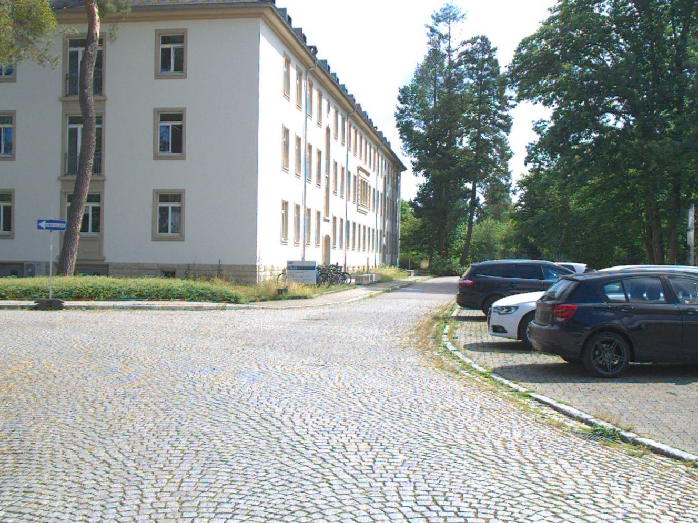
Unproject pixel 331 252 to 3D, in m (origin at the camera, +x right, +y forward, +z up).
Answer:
(-1.15, 56.59, 0.56)

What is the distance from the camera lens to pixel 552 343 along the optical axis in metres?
12.4

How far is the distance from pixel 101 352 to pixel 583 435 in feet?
27.0

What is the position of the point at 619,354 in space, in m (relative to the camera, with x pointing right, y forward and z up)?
(3.82, 12.08, -1.25)

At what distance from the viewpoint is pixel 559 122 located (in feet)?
182

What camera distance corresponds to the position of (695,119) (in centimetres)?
5702

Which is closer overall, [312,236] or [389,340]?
[389,340]

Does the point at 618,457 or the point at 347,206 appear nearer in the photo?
the point at 618,457

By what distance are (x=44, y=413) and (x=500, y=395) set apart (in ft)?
16.5

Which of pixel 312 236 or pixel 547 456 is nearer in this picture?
pixel 547 456

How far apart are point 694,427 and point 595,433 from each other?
1.00m

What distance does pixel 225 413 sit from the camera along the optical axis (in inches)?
322

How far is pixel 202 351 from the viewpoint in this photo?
1360cm

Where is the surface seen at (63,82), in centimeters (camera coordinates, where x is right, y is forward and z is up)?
(-1329, 3923, 794)

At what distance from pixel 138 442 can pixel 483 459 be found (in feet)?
9.08

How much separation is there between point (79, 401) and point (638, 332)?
7.59m

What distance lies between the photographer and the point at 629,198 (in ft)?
184

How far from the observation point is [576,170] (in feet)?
186

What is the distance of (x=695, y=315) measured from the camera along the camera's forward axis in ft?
39.8

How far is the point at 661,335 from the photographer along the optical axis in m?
11.8

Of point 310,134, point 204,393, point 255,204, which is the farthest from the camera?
point 310,134

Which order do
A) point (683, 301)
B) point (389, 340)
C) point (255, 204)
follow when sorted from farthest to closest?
point (255, 204), point (389, 340), point (683, 301)

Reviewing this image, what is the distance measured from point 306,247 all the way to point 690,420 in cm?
4022
